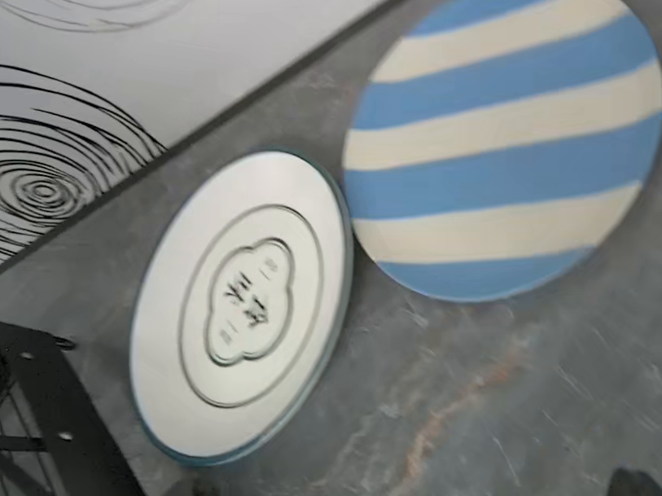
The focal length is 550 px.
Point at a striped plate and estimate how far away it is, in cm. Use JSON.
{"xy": [506, 121], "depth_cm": 32.7}
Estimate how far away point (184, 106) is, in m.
0.527
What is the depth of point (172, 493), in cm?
8.8
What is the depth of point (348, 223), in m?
0.336
